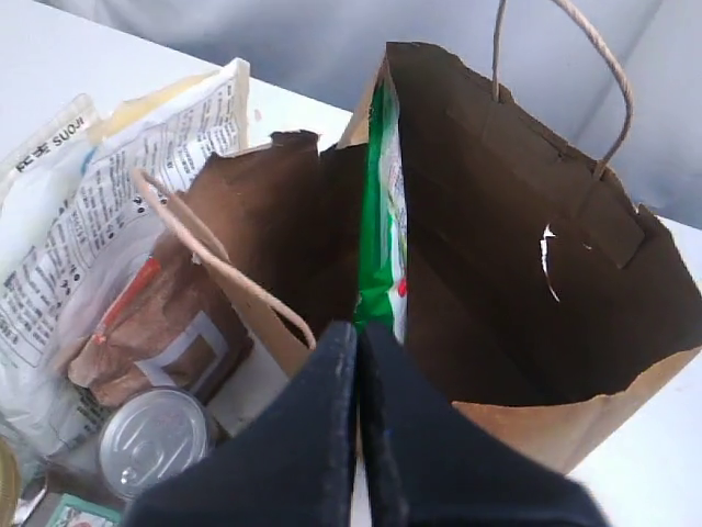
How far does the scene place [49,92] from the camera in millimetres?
734

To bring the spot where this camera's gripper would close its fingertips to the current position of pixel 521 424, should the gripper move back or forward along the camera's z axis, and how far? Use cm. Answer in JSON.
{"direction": "forward", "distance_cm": 12.2}

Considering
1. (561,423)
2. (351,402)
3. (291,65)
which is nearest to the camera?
(351,402)

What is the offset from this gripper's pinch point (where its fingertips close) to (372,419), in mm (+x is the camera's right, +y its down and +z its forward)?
(2, -5, -33)

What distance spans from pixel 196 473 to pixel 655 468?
1.666 ft

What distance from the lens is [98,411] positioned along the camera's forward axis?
45.1cm

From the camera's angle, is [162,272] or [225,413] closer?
[162,272]

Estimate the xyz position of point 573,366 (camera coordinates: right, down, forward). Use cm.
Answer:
(16.5, 9.3, 40.4)

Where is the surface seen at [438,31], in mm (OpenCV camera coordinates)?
(118, -282, 730)

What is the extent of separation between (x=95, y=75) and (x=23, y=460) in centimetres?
56.5

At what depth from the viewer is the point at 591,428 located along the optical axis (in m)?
0.27

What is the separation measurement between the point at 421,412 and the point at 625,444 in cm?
47.5

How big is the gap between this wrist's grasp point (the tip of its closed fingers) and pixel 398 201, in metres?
0.23

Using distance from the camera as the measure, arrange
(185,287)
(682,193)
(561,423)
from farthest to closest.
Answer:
(682,193) → (185,287) → (561,423)

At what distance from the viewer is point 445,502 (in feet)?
0.17

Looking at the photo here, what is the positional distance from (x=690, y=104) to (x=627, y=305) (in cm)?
37.5

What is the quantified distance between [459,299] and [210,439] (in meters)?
0.25

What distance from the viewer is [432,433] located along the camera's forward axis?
0.07 metres

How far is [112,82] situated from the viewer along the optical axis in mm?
743

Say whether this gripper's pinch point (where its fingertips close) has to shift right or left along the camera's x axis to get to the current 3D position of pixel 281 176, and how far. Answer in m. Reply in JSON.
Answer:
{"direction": "left", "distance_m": 0.049}

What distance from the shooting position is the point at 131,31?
992 millimetres

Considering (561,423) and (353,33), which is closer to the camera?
(561,423)

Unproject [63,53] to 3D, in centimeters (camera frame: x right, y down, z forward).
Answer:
(-40.9, -26.7, 77.7)

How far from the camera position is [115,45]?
78.6 cm

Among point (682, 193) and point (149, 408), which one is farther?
point (682, 193)

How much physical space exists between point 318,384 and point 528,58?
0.69 meters

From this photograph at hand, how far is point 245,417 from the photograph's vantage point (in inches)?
19.29
